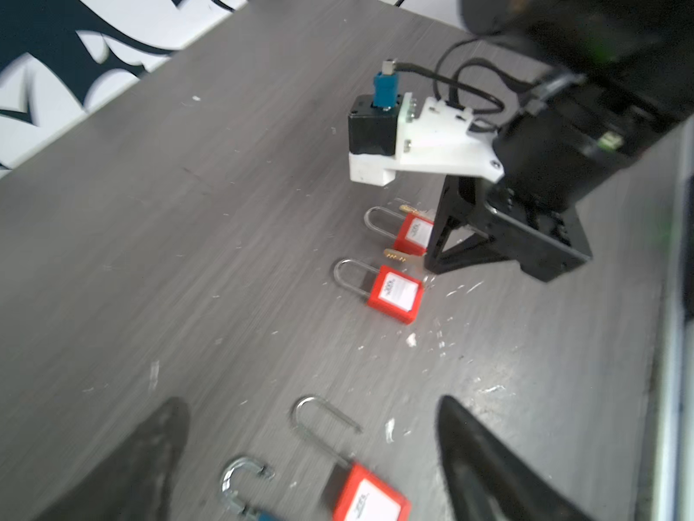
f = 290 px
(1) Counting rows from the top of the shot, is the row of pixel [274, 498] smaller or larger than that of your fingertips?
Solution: The row number is larger for pixel [274, 498].
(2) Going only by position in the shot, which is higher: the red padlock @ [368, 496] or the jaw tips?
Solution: The jaw tips are higher in the shot.
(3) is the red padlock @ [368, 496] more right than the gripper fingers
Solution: yes
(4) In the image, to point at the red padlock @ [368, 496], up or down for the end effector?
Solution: Go down to aim at the red padlock @ [368, 496].
